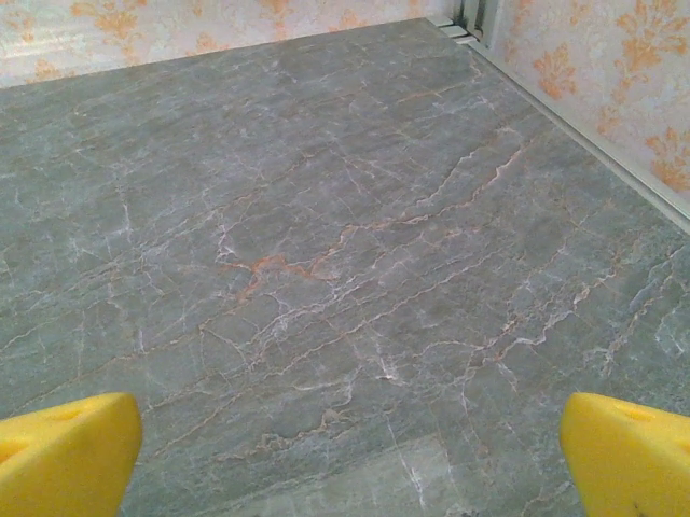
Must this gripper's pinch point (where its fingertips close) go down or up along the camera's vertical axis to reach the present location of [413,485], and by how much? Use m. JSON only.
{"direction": "down", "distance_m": 0.042}

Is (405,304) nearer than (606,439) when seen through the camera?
No

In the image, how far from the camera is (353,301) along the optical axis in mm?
191

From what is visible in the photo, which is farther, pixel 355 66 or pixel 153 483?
pixel 355 66

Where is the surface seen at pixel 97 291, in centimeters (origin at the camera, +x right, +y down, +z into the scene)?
(-12.0, 1.7, 19.9)

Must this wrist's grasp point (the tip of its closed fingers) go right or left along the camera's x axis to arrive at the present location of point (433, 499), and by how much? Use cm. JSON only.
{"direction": "right", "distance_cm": 2.7}

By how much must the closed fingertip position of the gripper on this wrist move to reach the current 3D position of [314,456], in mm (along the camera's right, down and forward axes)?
(-13, 36, 55)

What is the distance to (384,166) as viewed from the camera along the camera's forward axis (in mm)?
256

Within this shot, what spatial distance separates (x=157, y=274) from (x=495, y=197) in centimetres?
18.2

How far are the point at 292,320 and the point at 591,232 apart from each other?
0.515 feet

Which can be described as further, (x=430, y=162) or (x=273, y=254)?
(x=430, y=162)

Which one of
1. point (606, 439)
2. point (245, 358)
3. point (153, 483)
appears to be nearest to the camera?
point (606, 439)

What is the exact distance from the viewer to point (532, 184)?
9.46 inches

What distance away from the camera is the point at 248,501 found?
0.139 metres

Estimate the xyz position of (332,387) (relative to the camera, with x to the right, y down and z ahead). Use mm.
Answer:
(-7, 52, 165)

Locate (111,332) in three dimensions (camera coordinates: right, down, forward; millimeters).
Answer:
(-105, 34, 184)

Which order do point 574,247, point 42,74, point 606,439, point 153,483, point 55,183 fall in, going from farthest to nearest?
1. point 42,74
2. point 55,183
3. point 574,247
4. point 153,483
5. point 606,439

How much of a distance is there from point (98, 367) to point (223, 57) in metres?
0.291

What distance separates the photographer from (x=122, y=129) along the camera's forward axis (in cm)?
29.3

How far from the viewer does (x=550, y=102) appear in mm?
304

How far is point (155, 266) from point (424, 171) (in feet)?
0.515

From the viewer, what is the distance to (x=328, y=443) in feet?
0.494

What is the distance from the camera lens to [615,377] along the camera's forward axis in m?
0.163

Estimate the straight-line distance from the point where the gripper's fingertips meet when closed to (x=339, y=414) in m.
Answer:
0.069

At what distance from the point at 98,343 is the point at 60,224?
90mm

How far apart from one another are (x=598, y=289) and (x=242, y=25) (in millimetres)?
383

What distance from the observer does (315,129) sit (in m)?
0.285
